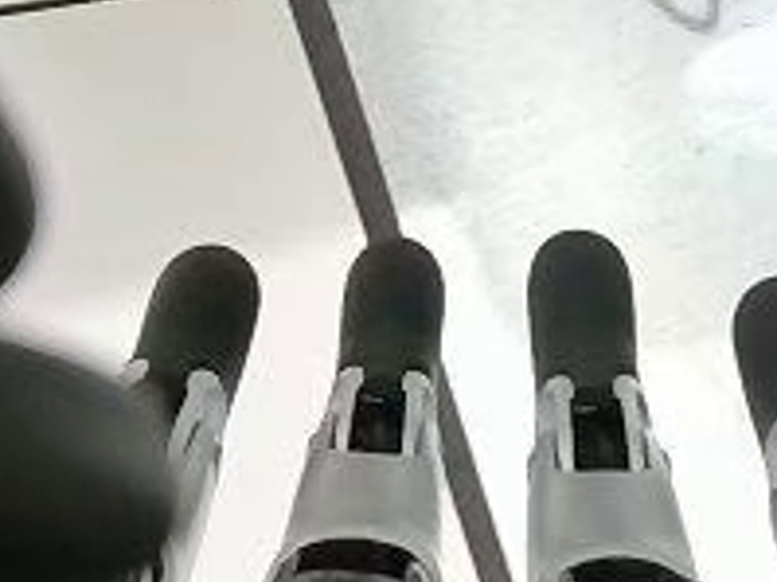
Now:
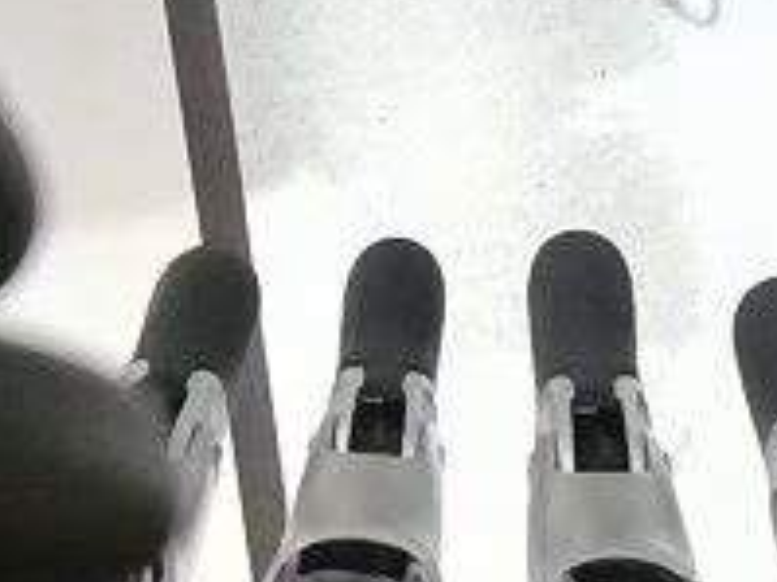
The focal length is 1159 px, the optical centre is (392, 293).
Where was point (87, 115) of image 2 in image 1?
[247, 158]
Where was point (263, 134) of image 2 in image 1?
[408, 154]
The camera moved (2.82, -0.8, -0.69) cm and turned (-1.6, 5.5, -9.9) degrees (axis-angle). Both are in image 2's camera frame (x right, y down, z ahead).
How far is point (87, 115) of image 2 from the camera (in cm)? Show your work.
Match in image 1: (247, 158)
Lens distortion: small
Corrected for the turn = (247, 158) rotated by (1.6, -5.5, 9.9) degrees = (161, 90)
Disparity in x = 161 - 87 = 74 px
Pixels from centre = 161 - 392 = -231 px
Depth = (focal length × move right - pixels from centre × move ahead) / disparity = (1159 × 2.82 - (-231) × (-0.69)) / 74 = (3268.38 - 159.39) / 74 = 3108.99 / 74 = 42.0 cm
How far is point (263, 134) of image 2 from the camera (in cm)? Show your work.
Match in image 1: (408, 154)
Lens distortion: small
Corrected for the turn = (408, 154) rotated by (1.6, -5.5, 9.9) degrees = (324, 116)
Disparity in x = 324 - 263 = 61 px
Pixels from centre = 324 - 392 = -68 px
Depth = (focal length × move right - pixels from centre × move ahead) / disparity = (1159 × 2.82 - (-68) × (-0.69)) / 61 = (3268.38 - 46.92) / 61 = 3221.46 / 61 = 52.8 cm
